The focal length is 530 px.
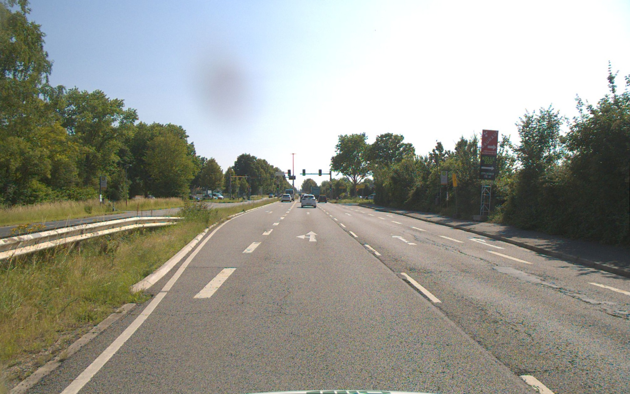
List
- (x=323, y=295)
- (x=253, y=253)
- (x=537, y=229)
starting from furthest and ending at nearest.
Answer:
(x=537, y=229), (x=253, y=253), (x=323, y=295)

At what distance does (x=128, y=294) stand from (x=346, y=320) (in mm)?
3434

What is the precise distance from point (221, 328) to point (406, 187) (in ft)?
171

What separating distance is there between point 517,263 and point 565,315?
6044 mm

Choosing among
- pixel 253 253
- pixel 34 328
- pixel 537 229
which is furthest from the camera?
pixel 537 229

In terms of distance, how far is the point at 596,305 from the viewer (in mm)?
8151

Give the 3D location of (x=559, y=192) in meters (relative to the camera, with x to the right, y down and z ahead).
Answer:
(10.33, -0.05, 22.86)

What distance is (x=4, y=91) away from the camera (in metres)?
29.8

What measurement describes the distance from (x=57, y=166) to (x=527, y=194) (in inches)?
2277

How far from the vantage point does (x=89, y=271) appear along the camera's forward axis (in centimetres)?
883

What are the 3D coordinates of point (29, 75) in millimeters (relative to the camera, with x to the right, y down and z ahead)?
(-18390, -7102, 33450)

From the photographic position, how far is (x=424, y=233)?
72.2ft

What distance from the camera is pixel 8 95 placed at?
1171 inches

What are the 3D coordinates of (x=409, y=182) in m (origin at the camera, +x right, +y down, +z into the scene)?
(9.91, -1.25, 58.70)

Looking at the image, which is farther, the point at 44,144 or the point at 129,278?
the point at 44,144

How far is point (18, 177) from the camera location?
5409cm

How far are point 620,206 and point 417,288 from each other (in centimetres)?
1166

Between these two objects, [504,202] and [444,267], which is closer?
[444,267]

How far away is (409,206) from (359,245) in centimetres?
3838

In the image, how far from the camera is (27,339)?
619 cm

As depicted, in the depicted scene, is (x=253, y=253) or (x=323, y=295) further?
(x=253, y=253)

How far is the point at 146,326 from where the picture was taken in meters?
6.63

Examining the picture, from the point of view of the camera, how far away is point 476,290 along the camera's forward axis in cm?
911
